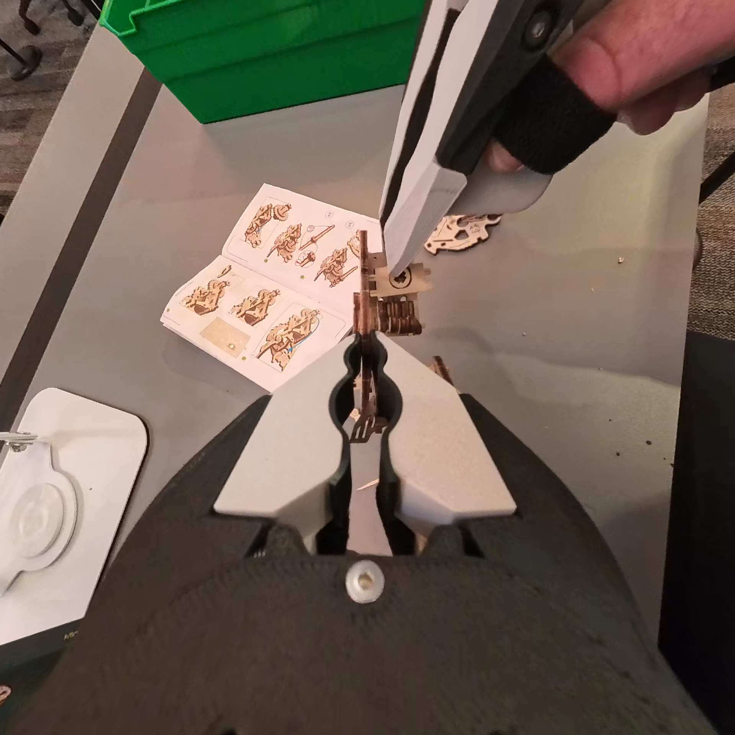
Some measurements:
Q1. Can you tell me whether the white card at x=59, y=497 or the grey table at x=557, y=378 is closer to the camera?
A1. grey table

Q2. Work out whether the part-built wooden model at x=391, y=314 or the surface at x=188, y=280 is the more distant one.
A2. surface at x=188, y=280

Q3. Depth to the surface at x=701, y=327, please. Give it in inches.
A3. 30.3

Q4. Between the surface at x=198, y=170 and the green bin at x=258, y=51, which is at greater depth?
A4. surface at x=198, y=170

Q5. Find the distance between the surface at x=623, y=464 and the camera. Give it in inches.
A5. 7.6

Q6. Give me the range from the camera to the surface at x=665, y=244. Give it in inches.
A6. 8.4

